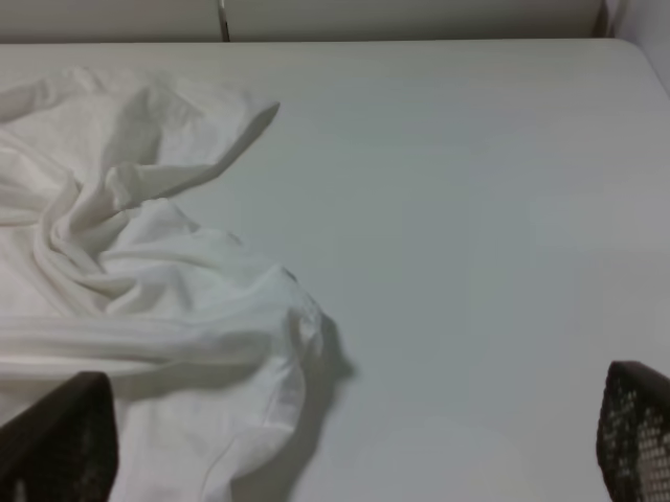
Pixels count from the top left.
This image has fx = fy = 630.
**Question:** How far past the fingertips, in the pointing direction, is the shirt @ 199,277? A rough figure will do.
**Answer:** 11 in.

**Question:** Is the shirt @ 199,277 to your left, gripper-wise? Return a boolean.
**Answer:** True

